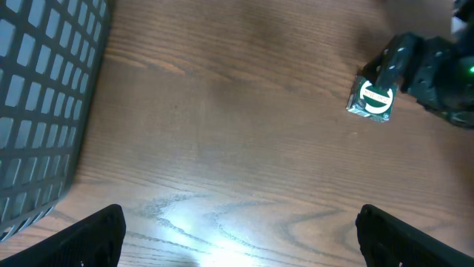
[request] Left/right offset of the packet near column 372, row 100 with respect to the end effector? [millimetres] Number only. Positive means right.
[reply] 211
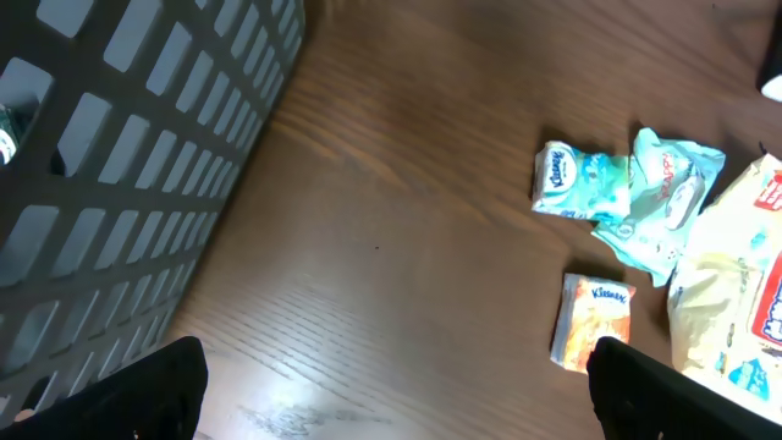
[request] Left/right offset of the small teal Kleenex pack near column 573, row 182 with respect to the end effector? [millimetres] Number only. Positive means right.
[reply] 137
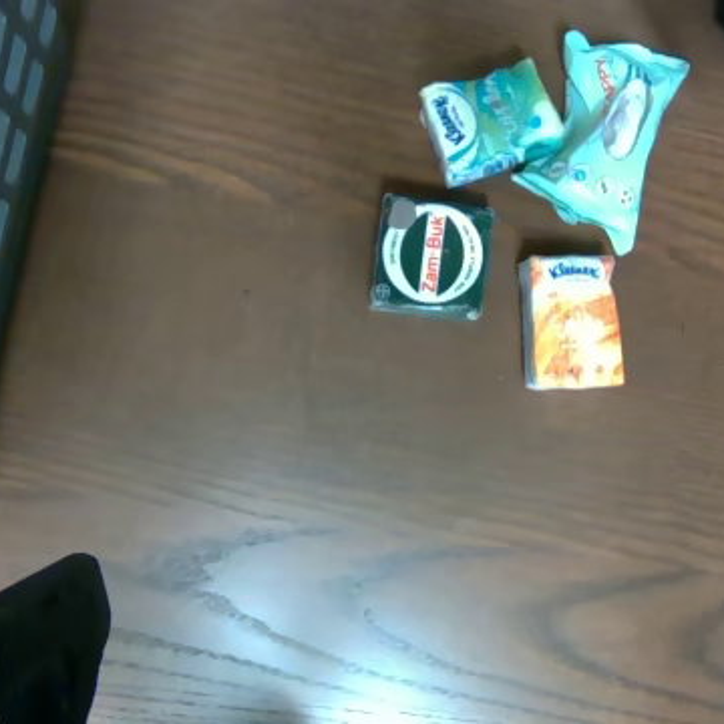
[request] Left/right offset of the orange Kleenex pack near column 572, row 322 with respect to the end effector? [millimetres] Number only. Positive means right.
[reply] 84
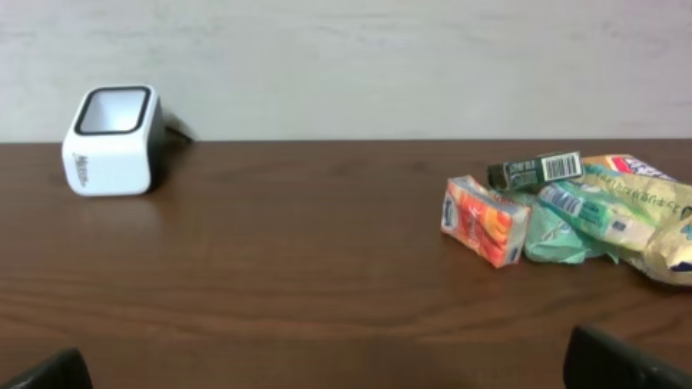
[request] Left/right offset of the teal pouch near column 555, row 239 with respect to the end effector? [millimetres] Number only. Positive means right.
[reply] 190
